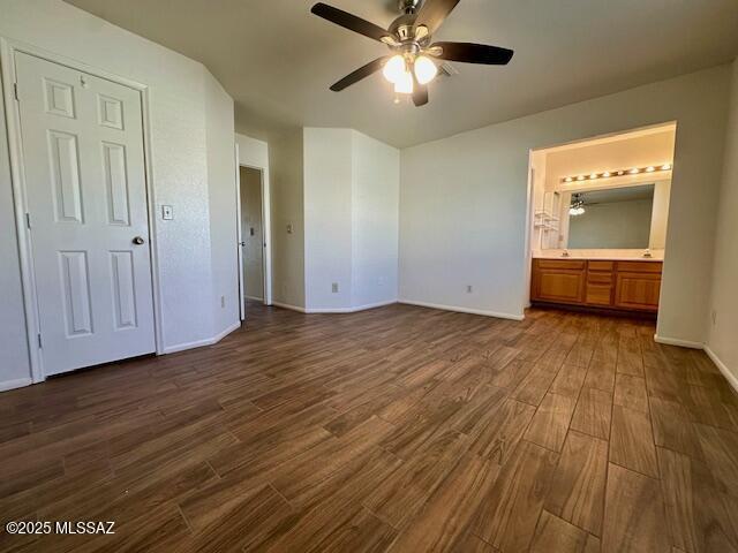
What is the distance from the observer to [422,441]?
140 cm

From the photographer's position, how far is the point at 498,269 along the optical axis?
151 inches

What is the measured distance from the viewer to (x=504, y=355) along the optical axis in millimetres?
2521

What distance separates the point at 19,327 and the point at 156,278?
31.1 inches

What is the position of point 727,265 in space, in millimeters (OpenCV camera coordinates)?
(2797, -86, 2285)

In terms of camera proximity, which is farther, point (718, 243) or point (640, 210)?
point (640, 210)

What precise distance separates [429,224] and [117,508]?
13.9 feet

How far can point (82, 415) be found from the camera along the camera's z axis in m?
1.60

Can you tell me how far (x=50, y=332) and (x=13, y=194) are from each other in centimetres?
91

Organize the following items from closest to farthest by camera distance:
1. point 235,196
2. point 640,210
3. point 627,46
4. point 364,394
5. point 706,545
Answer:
point 706,545, point 364,394, point 627,46, point 235,196, point 640,210

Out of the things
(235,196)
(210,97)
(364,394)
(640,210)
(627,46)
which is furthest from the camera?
(640,210)

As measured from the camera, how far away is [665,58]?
7.81ft

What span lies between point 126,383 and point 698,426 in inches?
133

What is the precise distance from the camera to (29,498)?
107 cm

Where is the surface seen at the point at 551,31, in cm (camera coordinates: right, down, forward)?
(129, -173, 207)

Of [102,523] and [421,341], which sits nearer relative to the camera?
[102,523]

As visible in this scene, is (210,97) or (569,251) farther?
(569,251)

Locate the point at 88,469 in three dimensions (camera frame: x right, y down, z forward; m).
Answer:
(-1.16, 0.80, 1.21)

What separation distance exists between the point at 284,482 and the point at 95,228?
223cm

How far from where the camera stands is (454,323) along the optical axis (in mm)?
3582

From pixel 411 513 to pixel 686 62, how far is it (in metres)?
3.90

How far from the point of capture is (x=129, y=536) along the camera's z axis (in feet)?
3.05

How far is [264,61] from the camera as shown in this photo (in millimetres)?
2479
